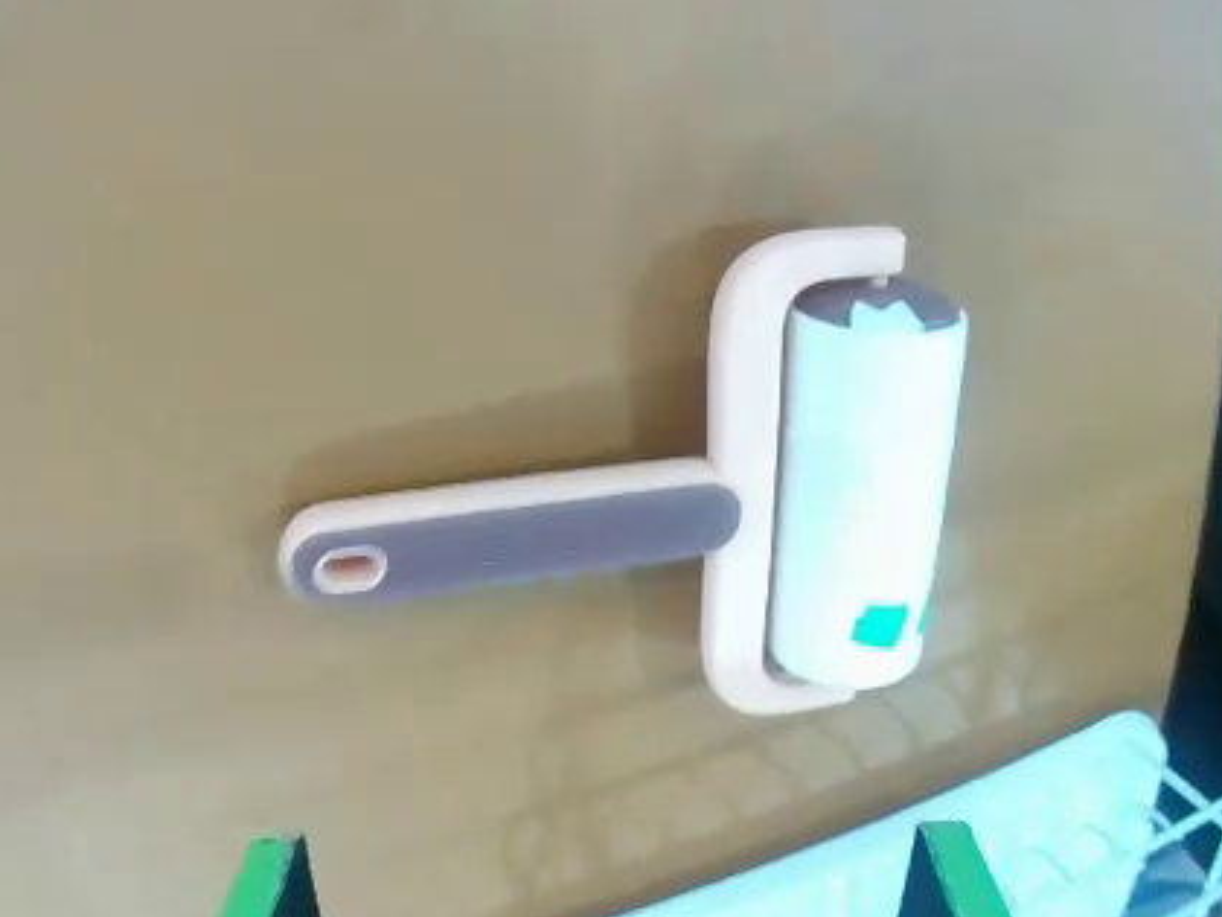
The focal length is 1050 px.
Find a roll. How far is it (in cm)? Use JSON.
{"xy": [874, 344], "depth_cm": 24.2}
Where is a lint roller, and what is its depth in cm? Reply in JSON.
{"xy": [810, 510], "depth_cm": 26.9}
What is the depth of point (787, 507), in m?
0.274
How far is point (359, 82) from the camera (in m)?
0.209
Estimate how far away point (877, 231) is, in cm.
25.4
